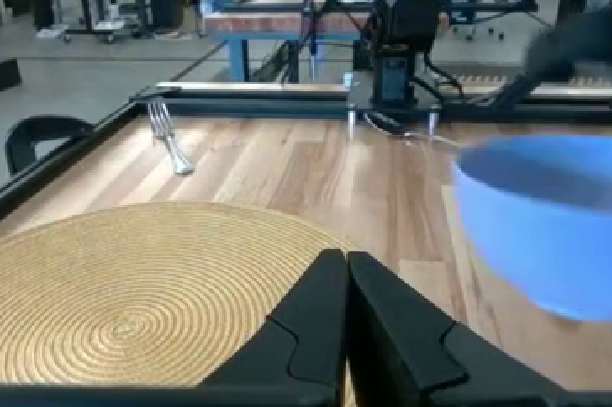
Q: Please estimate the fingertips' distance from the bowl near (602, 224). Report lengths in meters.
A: 0.194 m
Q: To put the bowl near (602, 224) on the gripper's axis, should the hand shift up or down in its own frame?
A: down
